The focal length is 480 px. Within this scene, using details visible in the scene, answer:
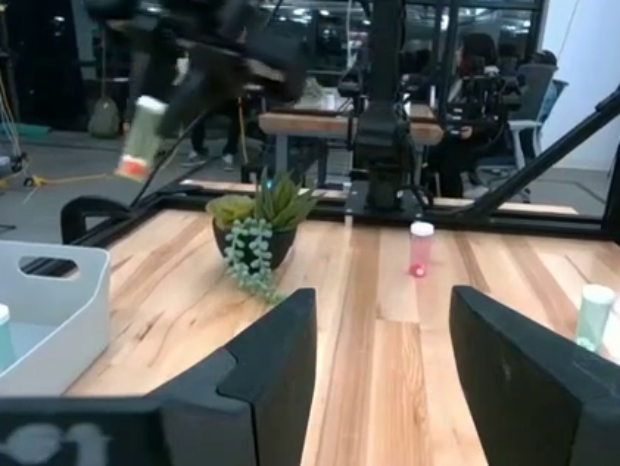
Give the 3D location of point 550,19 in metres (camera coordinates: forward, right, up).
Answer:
(3.475, 1.836, 1.629)

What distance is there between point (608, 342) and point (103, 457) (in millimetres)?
517

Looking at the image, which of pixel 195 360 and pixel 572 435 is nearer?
pixel 572 435

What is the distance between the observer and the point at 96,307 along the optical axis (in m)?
0.40

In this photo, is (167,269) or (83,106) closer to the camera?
(167,269)

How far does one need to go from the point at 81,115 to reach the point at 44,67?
46.9cm

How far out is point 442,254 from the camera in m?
0.65

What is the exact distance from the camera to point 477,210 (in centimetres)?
75.2

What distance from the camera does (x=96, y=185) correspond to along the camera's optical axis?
3594 mm

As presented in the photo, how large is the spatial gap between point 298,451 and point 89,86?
4.68m

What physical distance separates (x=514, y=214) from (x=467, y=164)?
1836mm

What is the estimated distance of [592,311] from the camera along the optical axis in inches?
16.17

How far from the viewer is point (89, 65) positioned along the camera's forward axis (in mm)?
4135

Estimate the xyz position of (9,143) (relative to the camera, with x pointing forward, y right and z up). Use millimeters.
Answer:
(3889, -2352, 701)

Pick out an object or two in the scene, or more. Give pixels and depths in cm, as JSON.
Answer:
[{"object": "basket", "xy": [33, 308], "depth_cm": 45.5}]

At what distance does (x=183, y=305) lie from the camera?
1.651ft

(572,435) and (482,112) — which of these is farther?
(482,112)

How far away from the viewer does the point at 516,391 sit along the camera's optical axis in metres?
0.07
